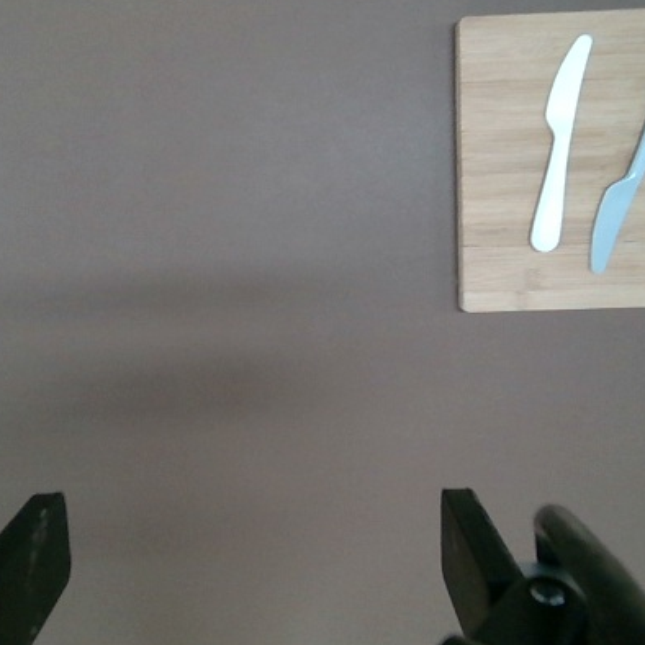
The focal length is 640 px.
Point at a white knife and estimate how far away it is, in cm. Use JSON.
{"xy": [565, 87], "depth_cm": 49.6}
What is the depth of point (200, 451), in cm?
55.4
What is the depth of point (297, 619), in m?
0.566
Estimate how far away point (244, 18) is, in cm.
51.5
